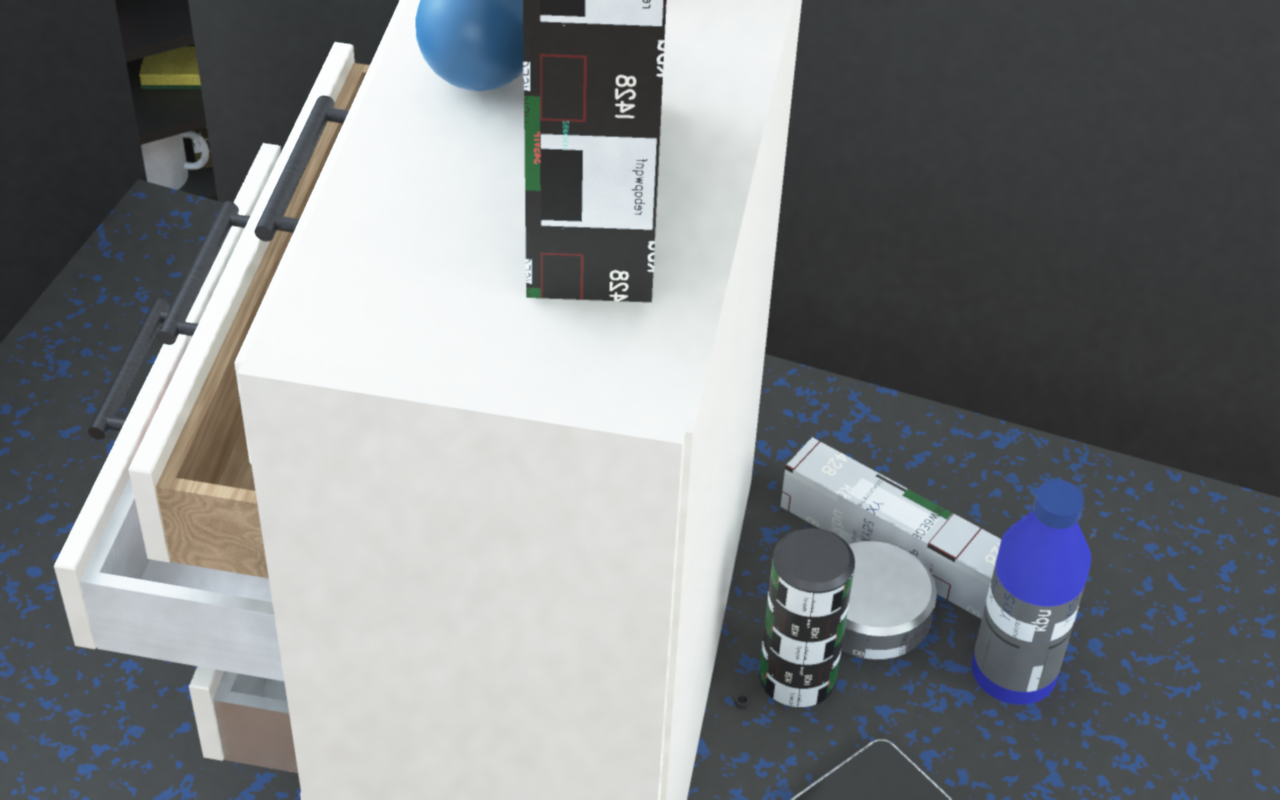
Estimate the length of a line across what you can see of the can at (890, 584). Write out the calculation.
Real size ≈ 8.4 cm
Edges: (886, 658), (893, 544)
Size in pixels = sqrt((893 - 886)^2 + (658 - 544)^2) = 114 px
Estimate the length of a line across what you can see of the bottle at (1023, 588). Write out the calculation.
Real size ≈ 5.8 cm
Edges: (991, 580), (1079, 602)
Size in pixels = sqrt((1079 - 991)^2 + (602 - 580)^2) = 91 px
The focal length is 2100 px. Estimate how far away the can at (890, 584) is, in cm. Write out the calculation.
Depth = focal length * real size / size in pixels = 2100 * 8.4 / 114 = 154.7 cm
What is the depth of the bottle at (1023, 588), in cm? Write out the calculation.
Depth = focal length * real size / size in pixels = 2100 * 5.8 / 91 = 133.8 cm
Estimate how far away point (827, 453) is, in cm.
153.1
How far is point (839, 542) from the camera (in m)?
1.358
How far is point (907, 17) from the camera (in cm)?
157.8
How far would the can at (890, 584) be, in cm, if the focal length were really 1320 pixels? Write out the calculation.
Depth = focal length * real size / size in pixels = 1320 * 8.4 / 114 = 97.3 cm
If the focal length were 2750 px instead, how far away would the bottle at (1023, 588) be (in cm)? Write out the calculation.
Depth = focal length * real size / size in pixels = 2750 * 5.8 / 91 = 175.3 cm
